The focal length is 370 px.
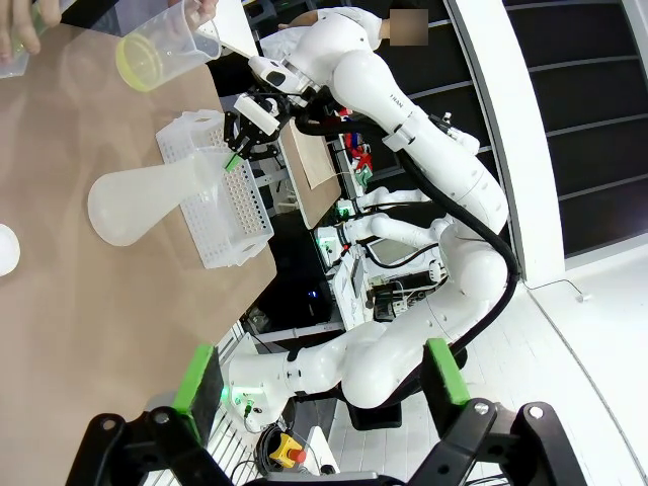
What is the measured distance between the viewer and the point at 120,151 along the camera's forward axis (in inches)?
19.43

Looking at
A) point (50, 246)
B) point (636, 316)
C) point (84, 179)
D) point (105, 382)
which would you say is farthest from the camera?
point (636, 316)

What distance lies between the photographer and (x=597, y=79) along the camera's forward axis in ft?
11.49

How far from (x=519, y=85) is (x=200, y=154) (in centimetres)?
477.8

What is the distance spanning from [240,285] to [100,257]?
1.238 ft

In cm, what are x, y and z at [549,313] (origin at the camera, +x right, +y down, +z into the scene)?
(259.7, 73.4, 360.0)

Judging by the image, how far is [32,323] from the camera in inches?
11.54

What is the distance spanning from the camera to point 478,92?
14.088 feet

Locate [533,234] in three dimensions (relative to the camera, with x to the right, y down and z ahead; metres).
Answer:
(2.846, -0.203, 4.396)

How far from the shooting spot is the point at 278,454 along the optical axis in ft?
2.88

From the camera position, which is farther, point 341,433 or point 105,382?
point 341,433

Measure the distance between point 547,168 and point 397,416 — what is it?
368.9 centimetres

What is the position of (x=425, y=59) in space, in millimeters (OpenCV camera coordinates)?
(1389, -2564, 4350)

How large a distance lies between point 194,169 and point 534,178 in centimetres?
485.8

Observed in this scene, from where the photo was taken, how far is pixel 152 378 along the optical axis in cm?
44.9

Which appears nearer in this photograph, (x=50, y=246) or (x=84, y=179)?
(x=50, y=246)

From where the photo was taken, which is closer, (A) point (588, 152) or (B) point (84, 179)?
(B) point (84, 179)

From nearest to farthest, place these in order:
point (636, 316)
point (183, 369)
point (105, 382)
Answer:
point (105, 382) → point (183, 369) → point (636, 316)

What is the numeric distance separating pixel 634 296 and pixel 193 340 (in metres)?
4.45

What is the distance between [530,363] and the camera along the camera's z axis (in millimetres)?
2994

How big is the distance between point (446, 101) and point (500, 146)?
3.149 ft

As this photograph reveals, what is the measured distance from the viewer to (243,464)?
0.79 metres

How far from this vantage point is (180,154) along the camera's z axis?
1.928 ft
